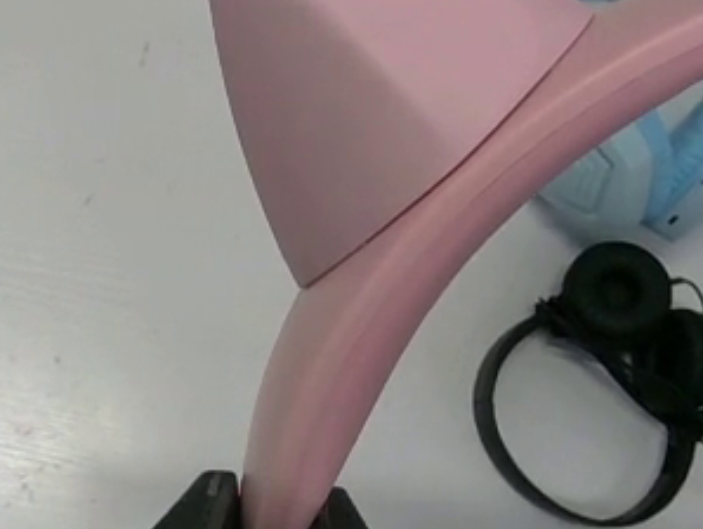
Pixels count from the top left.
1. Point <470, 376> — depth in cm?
~59.4 centimetres
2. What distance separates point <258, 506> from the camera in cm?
~12.1 centimetres
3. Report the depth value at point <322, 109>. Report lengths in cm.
~11.5 centimetres
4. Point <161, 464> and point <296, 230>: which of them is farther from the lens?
point <161, 464>
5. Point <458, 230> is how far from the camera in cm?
~11.0 centimetres
